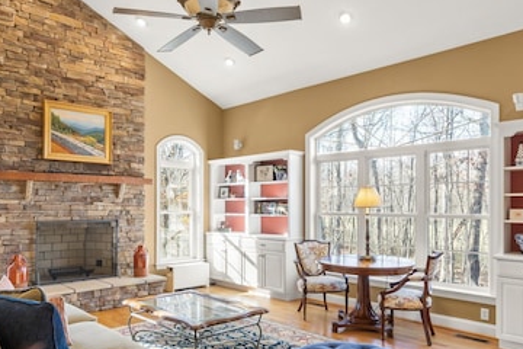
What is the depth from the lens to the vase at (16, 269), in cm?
512.1
